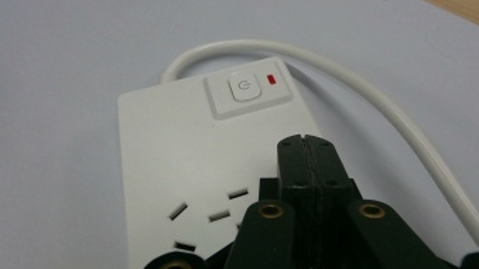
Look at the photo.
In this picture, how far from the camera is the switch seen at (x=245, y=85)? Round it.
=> Roughly 15cm.
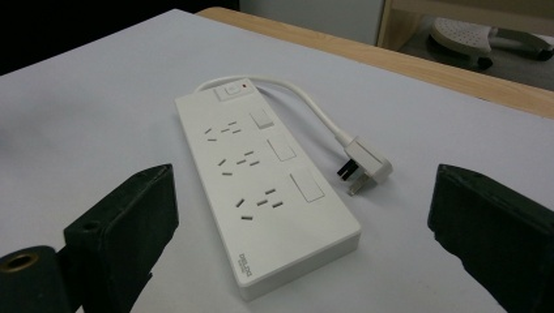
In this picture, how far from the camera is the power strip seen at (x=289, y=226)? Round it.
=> Roughly 19cm.
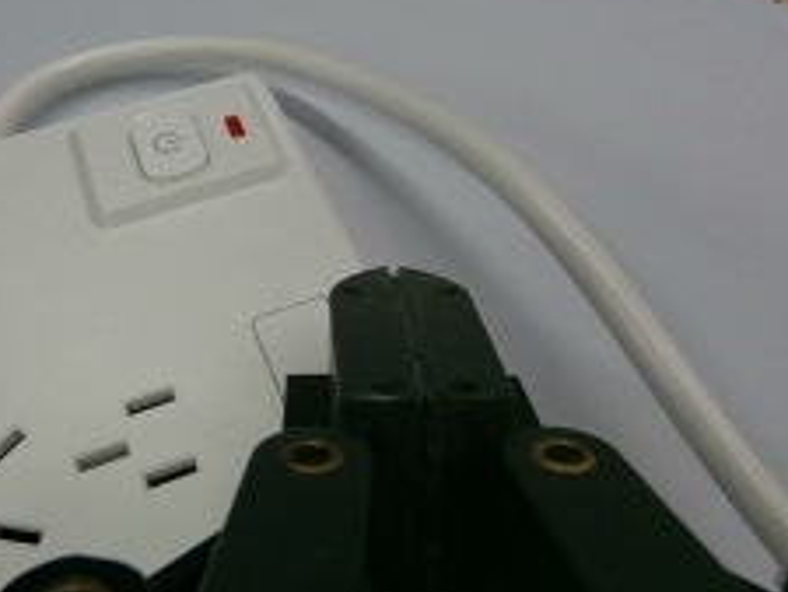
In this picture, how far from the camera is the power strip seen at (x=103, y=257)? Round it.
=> Roughly 14cm.
